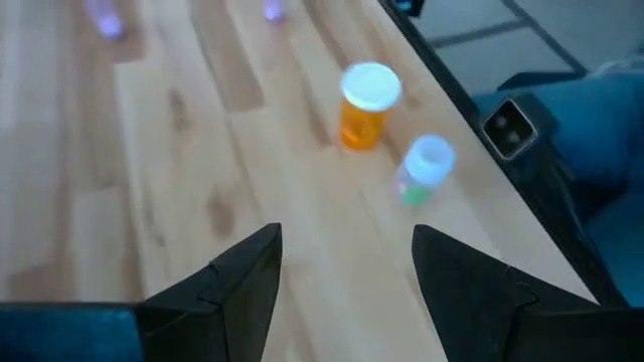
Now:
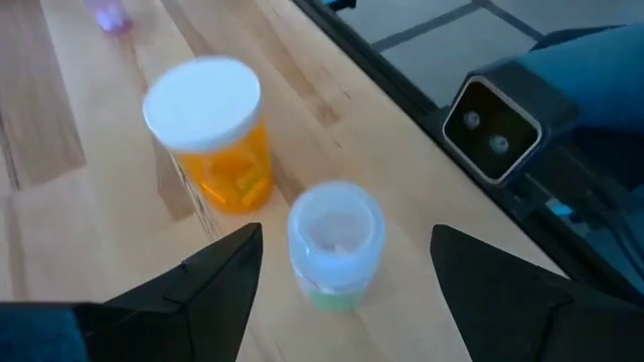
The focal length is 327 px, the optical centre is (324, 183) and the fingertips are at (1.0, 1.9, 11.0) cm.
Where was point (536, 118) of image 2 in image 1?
[534, 125]
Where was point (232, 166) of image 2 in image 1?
[358, 123]
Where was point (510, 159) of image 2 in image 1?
[517, 147]
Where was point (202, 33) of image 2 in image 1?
[332, 34]
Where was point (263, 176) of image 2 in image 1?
[373, 132]
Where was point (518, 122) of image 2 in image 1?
[527, 126]
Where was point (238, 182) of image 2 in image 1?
[361, 131]
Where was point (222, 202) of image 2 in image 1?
[352, 140]
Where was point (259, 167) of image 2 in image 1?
[371, 126]
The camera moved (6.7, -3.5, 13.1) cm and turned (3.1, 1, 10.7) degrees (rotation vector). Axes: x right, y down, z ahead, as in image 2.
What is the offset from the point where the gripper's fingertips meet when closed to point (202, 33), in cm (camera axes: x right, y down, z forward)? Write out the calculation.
In image 1: (332, 34)
Lens distortion: small
Corrected for the turn = (332, 34) rotated by (-3.1, -1, -10.7) degrees = (301, 56)
Parallax in x = 301 - 202 = 99 px
Pixels from centre = 301 - 324 = -23 px
Depth = (focal length * move right - pixels from centre * move ahead) / parallax = (327 * 6.7 - (-23) * 13.1) / 99 = (2190.9 - (-301.3)) / 99 = 2492.2 / 99 = 25.2 cm
Right of the camera = (x - centre x) * depth / focal length = (202 - 324) * 25.2 / 327 = -9.4 cm
Down from the camera = (y - centre y) * depth / focal length = (33 - 183) * 25.2 / 327 = -11.6 cm
Offset = (right, down, depth) - fingertips = (-9.4, -11.6, 25.2) - (1.0, 1.9, 11.0) = (-10.4, -13.5, 14.2) cm
Is that point where the fingertips would close? no
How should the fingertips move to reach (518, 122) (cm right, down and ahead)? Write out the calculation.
In image 1: (527, 126)
Lens distortion: small, but there's too little parallax to triangulate reliably
Estimated depth ~ 14.1 cm
Right of the camera ~ 8.5 cm
Down from the camera ~ -2.7 cm
Offset = (right, down, depth) - fingertips = (8.5, -2.7, 14.1) - (1.0, 1.9, 11.0) = (7.5, -4.6, 3.1) cm
Is that point where the fingertips would close? no
